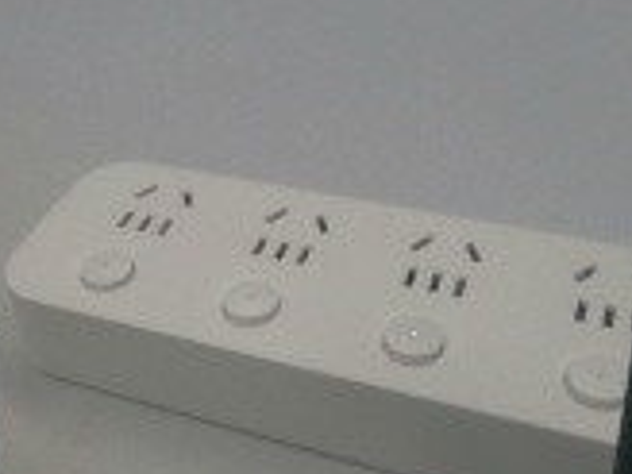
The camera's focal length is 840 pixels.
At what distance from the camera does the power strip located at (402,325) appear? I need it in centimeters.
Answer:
Roughly 20.5 centimeters.
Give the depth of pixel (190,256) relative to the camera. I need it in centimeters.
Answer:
Roughly 22.9 centimeters.
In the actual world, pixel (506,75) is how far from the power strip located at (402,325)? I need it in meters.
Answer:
Roughly 0.193 meters.
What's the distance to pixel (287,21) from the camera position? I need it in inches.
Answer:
Roughly 16.3 inches.
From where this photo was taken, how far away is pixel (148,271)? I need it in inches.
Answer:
Roughly 8.8 inches.
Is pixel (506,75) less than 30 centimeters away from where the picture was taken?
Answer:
No.
